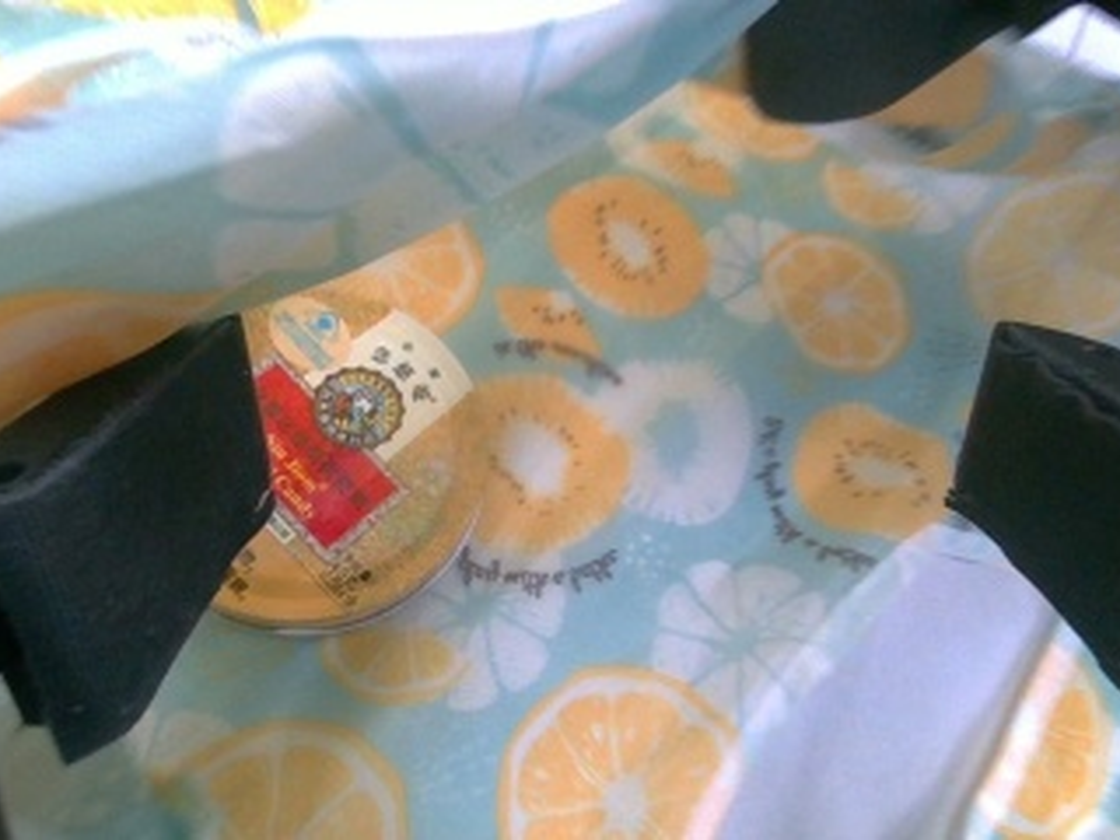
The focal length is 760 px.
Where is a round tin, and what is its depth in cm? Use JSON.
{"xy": [365, 397], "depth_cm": 15.6}
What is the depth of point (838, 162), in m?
0.241
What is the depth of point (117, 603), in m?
0.066
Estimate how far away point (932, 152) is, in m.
0.232
